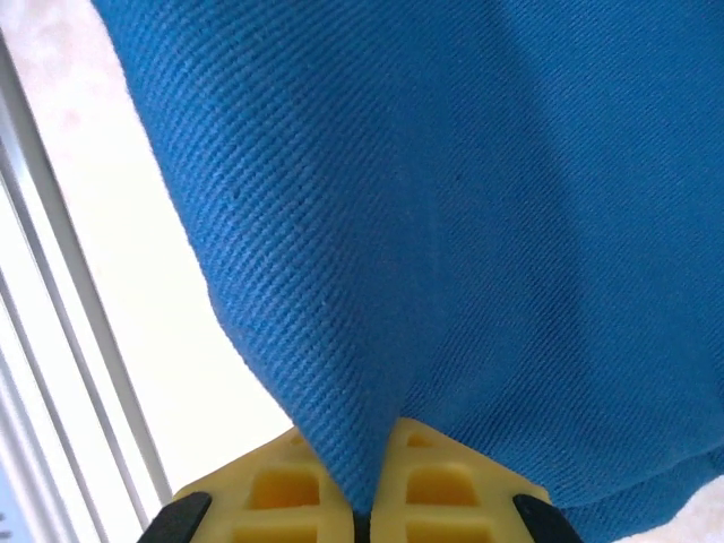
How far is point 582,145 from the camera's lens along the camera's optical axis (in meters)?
0.13

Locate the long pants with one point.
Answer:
[453,226]

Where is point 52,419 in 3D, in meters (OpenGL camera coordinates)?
(-0.159, -0.073, -0.226)

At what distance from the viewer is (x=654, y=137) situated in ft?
0.44

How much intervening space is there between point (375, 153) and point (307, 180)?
0.055 ft

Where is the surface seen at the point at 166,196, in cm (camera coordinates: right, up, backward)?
(-8.7, 3.6, -19.8)

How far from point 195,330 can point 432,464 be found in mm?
160

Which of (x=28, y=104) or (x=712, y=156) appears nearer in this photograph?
(x=712, y=156)

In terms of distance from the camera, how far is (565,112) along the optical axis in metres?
0.13

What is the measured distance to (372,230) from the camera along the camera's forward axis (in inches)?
2.83

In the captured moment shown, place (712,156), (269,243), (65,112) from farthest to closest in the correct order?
(65,112), (712,156), (269,243)

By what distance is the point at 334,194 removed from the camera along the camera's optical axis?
0.06 m

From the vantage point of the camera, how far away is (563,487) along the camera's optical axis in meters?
0.12

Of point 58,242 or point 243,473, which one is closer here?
point 243,473

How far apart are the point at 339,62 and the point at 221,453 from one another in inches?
7.80

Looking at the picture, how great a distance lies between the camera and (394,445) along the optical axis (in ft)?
0.26

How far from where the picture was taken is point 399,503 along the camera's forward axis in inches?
2.40
